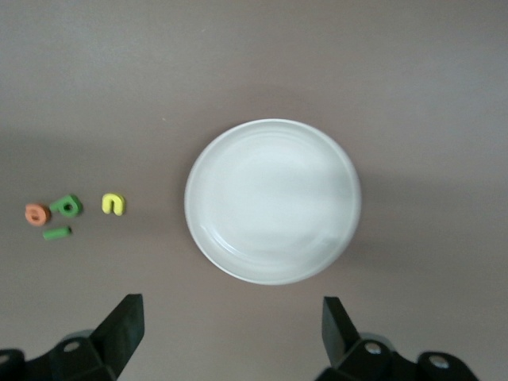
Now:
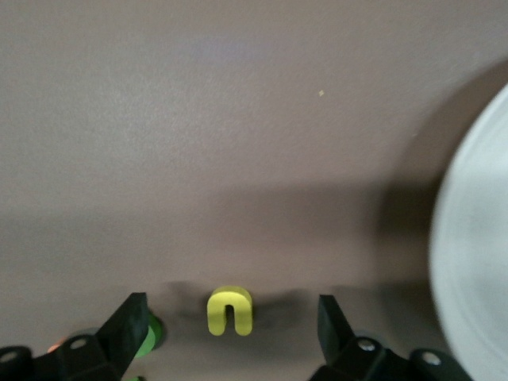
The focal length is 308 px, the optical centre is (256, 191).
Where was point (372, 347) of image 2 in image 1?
on the gripper
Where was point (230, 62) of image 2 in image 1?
[126, 97]
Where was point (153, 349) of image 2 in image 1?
[76, 215]
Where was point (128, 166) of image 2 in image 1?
[74, 132]
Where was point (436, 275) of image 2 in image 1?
[190, 201]
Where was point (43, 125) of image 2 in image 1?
[34, 103]
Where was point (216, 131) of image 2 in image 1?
[116, 125]
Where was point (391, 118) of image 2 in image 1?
[191, 137]
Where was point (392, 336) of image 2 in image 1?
[180, 226]
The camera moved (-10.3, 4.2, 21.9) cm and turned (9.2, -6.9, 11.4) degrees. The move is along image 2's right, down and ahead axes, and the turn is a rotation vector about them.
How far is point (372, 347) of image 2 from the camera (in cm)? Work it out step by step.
In image 1: it moves with the camera, so can't triangulate
Depth: about 10.4 cm
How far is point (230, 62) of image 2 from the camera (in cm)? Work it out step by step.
In image 1: (126, 97)
Lens distortion: small
Without the rotation = (126, 97) rotated by (-9.2, 6.9, -11.4) degrees = (161, 173)
Parallax in y = 173 - 62 = 111 px
Pixels from centre = 173 - 191 = -18 px
Depth = (focal length * move down - pixels from centre * move ahead) / parallax = (308 * 4.2 - (-18) * 21.9) / 111 = (1293.6 - (-394.2)) / 111 = 1687.8 / 111 = 15.2 cm
